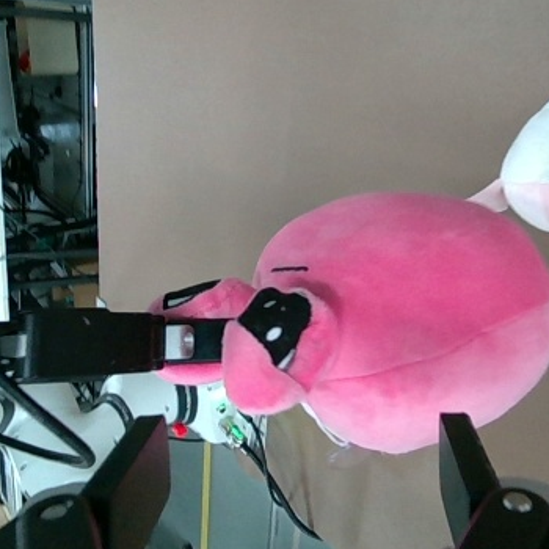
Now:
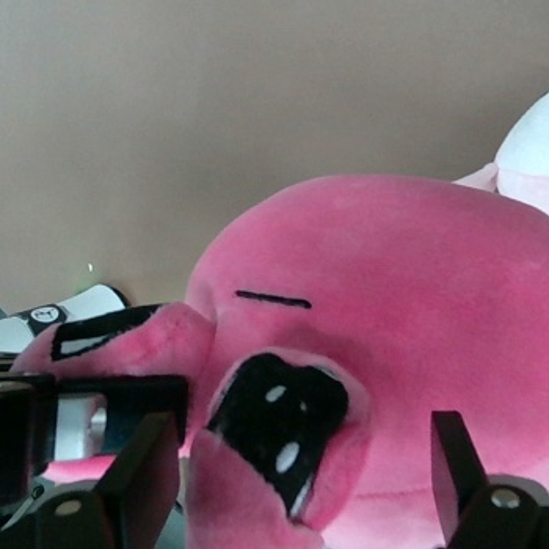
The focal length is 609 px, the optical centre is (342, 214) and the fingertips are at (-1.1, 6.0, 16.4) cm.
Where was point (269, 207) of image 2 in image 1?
[296, 220]
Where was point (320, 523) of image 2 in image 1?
[302, 380]
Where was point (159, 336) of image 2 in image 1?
[222, 294]
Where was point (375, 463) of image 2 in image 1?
[344, 356]
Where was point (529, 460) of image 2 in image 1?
[441, 353]
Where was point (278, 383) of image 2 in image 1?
[272, 299]
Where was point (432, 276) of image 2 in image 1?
[379, 245]
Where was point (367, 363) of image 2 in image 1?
[334, 296]
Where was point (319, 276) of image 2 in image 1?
[314, 252]
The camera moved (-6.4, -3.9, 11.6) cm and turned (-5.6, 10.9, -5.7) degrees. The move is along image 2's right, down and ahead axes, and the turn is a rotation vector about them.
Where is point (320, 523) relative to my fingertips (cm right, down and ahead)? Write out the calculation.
Match in image 1: (302, 380)
Lens distortion: small
With the camera's turn undone = (302, 380) rotated by (5.6, -10.9, 5.7) degrees = (171, 311)
Disparity in y = 311 - 523 = -212 px
Pixels from centre = 311 - 214 = 97 px
Depth = (focal length · move down - pixels from centre · move ahead) / disparity = (609 · (-3.9) - 97 · 11.6) / (-212) = (-2375.1 - 1125.2) / (-212) = -3500.3 / (-212) = 16.5 cm
Right of the camera = (x - centre x) · depth / focal length = (320 - 342) · 16.5 / 609 = -0.6 cm
Down from the camera = (y - centre y) · depth / focal length = (523 - 214) · 16.5 / 609 = 8.4 cm
From the fingertips = (right, down, depth) - fingertips = (-0.6, 8.4, 16.5) - (-1.1, 6.0, 16.4) = (0.5, 2.4, 0.1) cm
Between the fingers? no
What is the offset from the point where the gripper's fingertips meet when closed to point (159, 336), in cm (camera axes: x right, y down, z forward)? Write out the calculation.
Match in image 1: (222, 294)
Lens distortion: small
With the camera's turn undone = (222, 294) rotated by (5.6, -10.9, 5.7) degrees = (92, 218)
Disparity in y = 218 - 336 = -118 px
Pixels from centre = 218 - 214 = 4 px
Depth = (focal length · move down - pixels from centre · move ahead) / disparity = (609 · (-3.9) - 4 · 11.6) / (-118) = (-2375.1 - 46.4) / (-118) = -2421.5 / (-118) = 20.5 cm
Right of the camera = (x - centre x) · depth / focal length = (159 - 342) · 20.5 / 609 = -6.2 cm
Down from the camera = (y - centre y) · depth / focal length = (336 - 214) · 20.5 / 609 = 4.1 cm
From the fingertips = (right, down, depth) - fingertips = (-6.2, 4.1, 20.5) - (-1.1, 6.0, 16.4) = (-5.1, -1.9, 4.1) cm
Between the fingers? no
